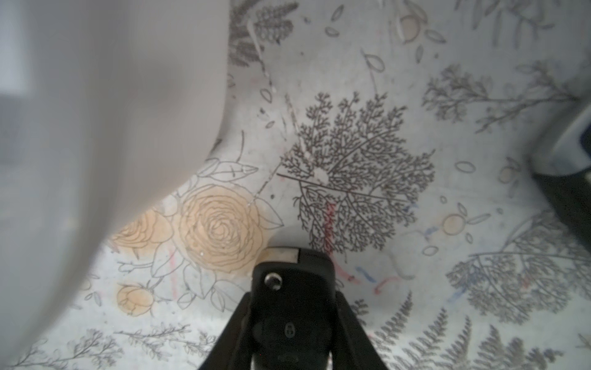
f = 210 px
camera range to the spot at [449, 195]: 84 millimetres
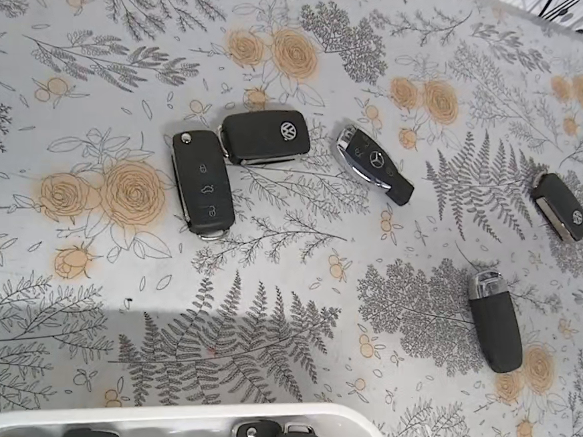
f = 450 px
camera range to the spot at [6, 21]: 283 millimetres
